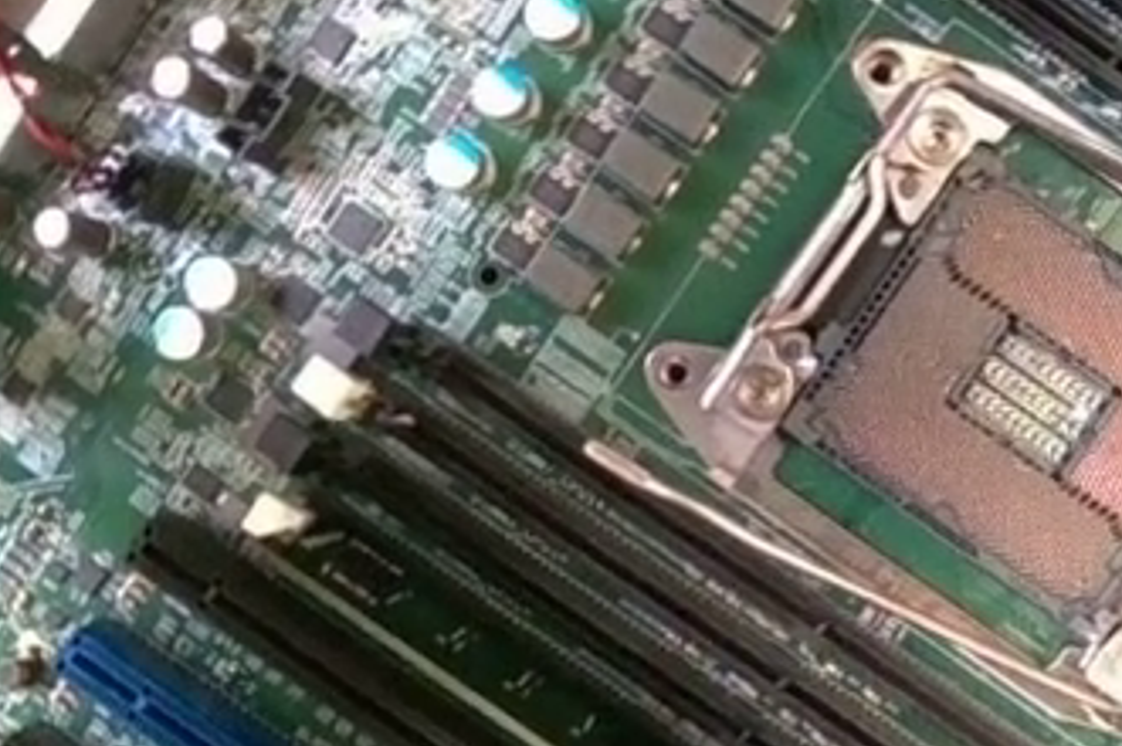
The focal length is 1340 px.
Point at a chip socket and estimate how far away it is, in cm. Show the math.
Position in the image: (1025, 388)
Endpoints: (941, 526), (1120, 259)
Size in pixels = sqrt((1120 - 941)^2 + (526 - 259)^2) = 321 px
True size: about 4.9 cm
Depth = focal length * true size / size in pixels = 1340 * 4.9 / 321 = 20.5 cm
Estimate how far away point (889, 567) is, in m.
0.207
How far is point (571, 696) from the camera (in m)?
0.196
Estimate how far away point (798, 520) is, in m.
0.206
